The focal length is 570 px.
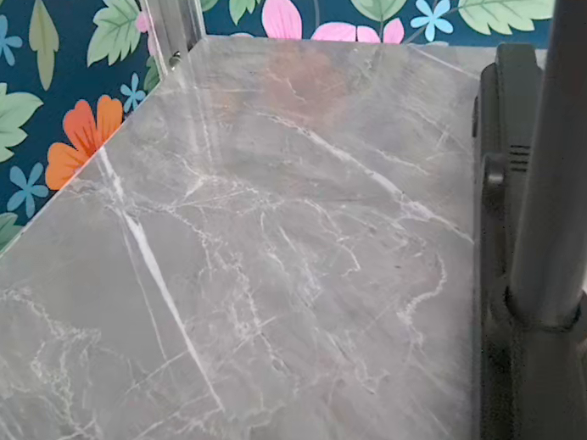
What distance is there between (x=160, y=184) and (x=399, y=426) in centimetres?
19.9

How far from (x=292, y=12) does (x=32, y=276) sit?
0.999 ft

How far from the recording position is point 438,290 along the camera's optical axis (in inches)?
9.88

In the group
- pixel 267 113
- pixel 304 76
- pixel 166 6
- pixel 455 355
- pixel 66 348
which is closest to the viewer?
pixel 455 355

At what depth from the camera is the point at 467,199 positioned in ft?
0.96

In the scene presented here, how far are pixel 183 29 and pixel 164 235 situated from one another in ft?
0.85

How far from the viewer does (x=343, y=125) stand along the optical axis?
0.37 metres

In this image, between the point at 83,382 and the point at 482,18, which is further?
the point at 482,18

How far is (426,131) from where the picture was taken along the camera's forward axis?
34.8 cm

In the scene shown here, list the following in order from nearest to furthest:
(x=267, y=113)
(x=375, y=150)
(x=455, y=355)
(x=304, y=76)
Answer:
(x=455, y=355), (x=375, y=150), (x=267, y=113), (x=304, y=76)

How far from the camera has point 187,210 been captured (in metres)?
0.32

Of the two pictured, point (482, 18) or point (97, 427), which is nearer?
point (97, 427)

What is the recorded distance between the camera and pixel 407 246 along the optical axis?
0.27 m

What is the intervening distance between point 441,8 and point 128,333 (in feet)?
1.10

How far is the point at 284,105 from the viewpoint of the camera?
1.286 feet

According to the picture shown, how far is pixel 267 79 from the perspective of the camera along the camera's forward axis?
1.403ft

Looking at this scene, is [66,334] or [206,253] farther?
[206,253]

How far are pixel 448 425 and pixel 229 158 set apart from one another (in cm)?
20.4

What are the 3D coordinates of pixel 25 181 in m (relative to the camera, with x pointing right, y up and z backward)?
(-0.190, 0.027, -0.411)

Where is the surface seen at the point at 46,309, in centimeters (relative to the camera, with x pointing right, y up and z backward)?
(-11.6, -3.9, -27.6)

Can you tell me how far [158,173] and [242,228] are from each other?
0.259 ft

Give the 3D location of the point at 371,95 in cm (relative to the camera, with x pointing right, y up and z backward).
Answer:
(5.4, 8.2, -39.0)

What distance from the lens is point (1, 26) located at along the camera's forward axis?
373 millimetres
